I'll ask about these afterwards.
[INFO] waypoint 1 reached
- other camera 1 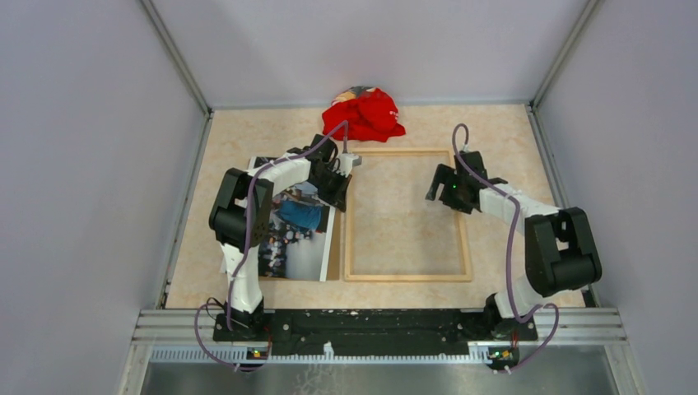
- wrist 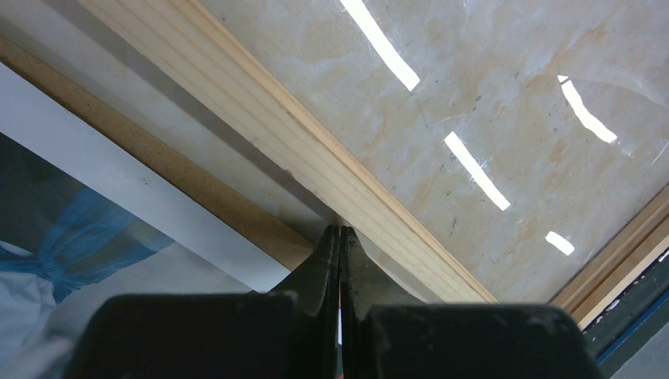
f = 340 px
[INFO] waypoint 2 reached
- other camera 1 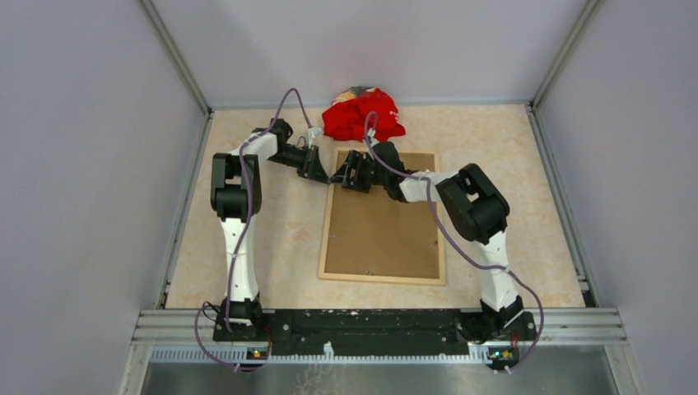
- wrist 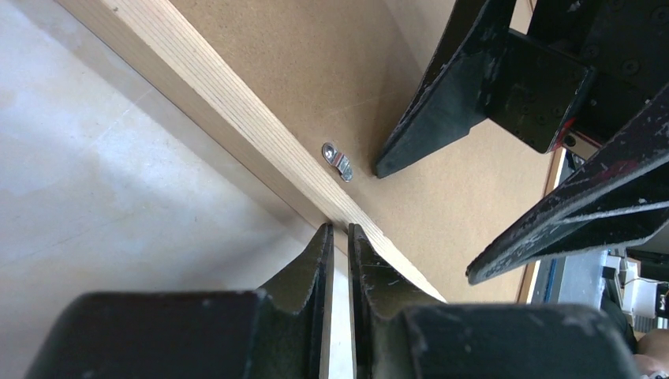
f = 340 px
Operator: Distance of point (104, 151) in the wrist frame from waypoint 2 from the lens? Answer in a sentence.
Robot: Measured from the camera, point (104, 151) in the wrist frame from waypoint 2 is 10.1 cm away.
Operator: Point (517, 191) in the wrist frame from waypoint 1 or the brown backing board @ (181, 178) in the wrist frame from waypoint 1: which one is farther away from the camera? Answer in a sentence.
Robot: Depth comparison of point (517, 191) in the wrist frame from waypoint 1 and the brown backing board @ (181, 178) in the wrist frame from waypoint 1: the farther is point (517, 191) in the wrist frame from waypoint 1.
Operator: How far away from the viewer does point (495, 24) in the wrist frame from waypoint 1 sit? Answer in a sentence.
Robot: The range from the camera to point (495, 24) in the wrist frame from waypoint 1 is 14.0 cm.
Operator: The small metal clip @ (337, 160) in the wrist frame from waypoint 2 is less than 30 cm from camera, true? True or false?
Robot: true
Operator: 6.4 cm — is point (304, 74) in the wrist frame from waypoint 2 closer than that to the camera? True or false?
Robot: false
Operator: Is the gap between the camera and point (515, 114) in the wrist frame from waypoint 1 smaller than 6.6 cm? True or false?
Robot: false
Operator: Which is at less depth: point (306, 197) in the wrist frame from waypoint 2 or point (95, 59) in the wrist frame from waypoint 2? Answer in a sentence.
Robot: Looking at point (306, 197) in the wrist frame from waypoint 2 and point (95, 59) in the wrist frame from waypoint 2, the camera sits closer to point (95, 59) in the wrist frame from waypoint 2.
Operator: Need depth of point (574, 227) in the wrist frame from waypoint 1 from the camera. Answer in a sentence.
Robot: The camera sees point (574, 227) in the wrist frame from waypoint 1 at a depth of 22.7 cm.
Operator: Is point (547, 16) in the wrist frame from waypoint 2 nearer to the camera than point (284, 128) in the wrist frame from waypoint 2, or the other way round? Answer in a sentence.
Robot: Of the two, point (284, 128) in the wrist frame from waypoint 2 and point (547, 16) in the wrist frame from waypoint 2, the one nearest the camera is point (284, 128) in the wrist frame from waypoint 2.
